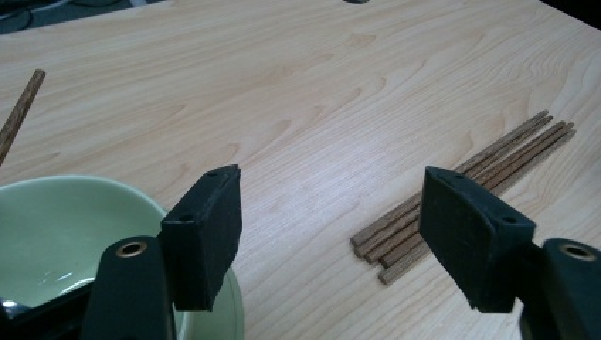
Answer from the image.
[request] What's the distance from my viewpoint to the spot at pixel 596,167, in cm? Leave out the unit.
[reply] 26.8
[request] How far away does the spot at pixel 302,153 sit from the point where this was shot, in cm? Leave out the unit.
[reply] 24.6
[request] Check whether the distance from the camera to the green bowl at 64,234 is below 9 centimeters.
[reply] no
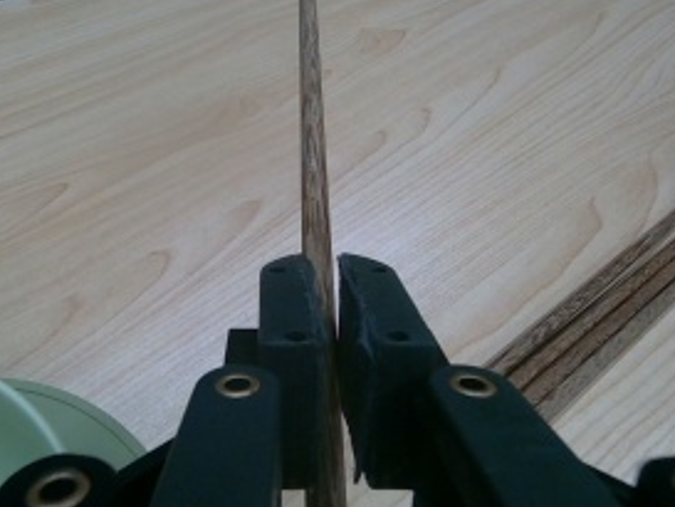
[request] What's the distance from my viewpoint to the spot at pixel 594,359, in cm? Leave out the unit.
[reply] 21.9
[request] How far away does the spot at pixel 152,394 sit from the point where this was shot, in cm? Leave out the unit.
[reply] 18.8
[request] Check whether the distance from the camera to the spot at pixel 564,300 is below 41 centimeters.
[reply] yes
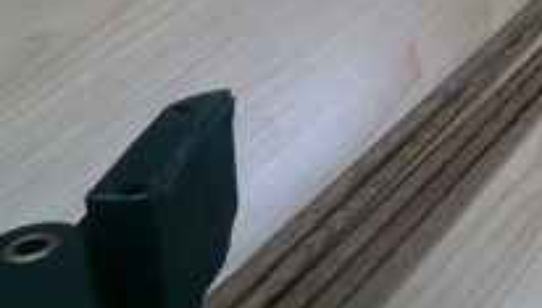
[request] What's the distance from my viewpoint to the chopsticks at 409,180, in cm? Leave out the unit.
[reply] 18.1
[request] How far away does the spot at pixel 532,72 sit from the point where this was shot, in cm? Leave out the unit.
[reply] 20.8
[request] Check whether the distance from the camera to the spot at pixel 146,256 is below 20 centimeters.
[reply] yes
